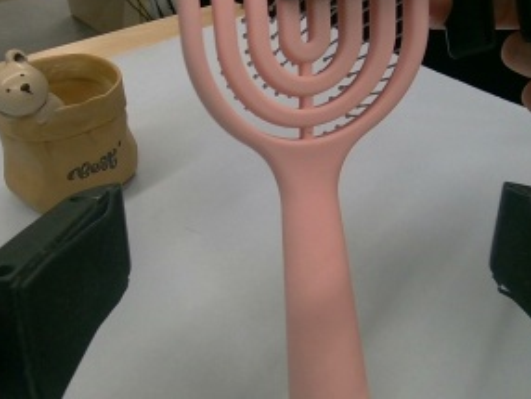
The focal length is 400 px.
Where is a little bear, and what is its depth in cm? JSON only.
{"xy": [17, 95], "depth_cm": 20.1}
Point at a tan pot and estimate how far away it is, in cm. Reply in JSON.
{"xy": [69, 154], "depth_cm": 24.0}
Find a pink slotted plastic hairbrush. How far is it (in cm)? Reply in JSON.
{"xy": [303, 156], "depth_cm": 12.5}
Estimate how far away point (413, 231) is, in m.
0.284
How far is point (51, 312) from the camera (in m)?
0.065
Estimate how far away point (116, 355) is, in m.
0.203
